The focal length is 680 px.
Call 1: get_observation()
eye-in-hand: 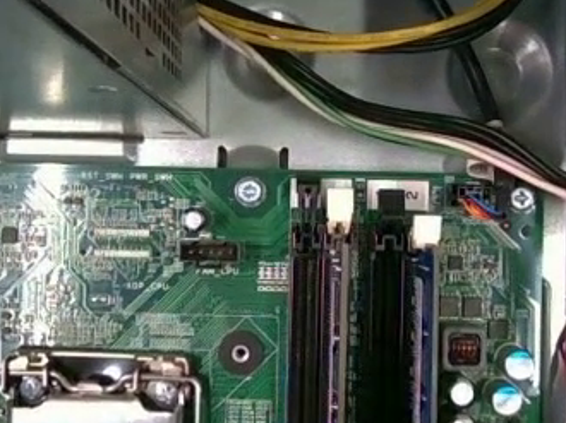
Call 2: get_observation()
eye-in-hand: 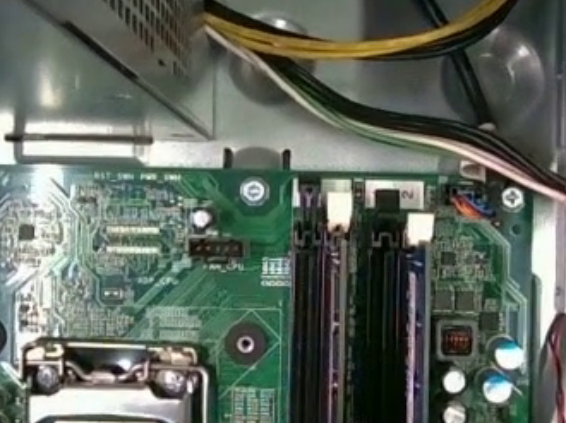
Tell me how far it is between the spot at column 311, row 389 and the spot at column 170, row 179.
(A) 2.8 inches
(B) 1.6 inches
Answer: A
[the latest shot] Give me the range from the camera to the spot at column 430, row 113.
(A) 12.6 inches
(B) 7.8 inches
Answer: B
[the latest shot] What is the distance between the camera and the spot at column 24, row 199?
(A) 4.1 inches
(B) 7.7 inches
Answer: B
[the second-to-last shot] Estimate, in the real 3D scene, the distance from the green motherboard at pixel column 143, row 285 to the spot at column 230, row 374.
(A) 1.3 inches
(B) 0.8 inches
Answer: A
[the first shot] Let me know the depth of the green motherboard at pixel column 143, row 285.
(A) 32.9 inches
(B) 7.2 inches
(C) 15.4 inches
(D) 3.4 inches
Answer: B
